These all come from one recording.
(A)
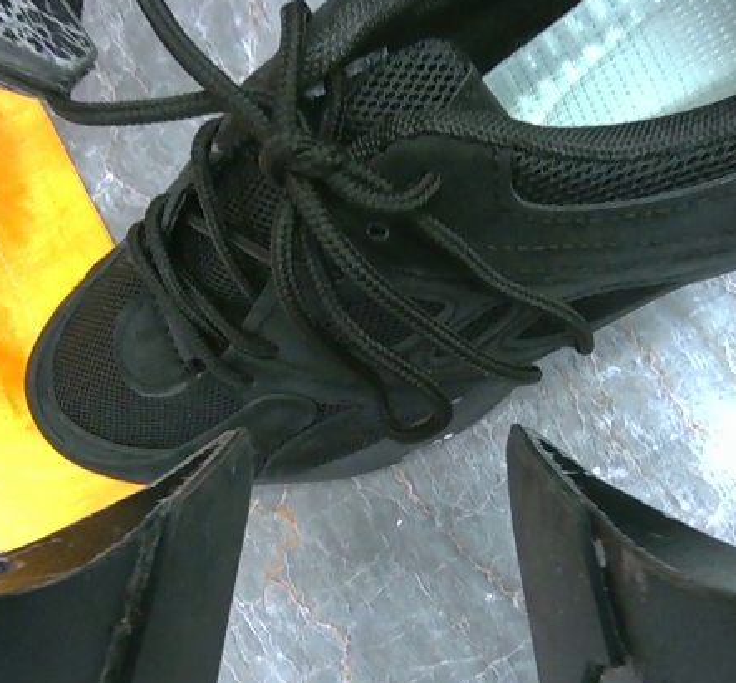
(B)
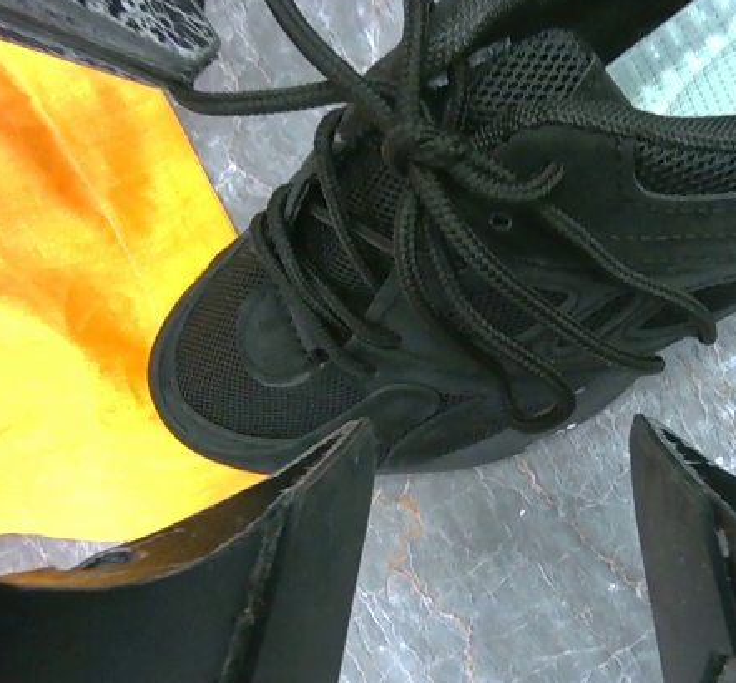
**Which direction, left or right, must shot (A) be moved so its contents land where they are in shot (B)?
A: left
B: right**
B

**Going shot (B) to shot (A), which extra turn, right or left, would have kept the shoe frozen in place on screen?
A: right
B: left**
B

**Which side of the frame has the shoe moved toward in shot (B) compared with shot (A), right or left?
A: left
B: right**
B

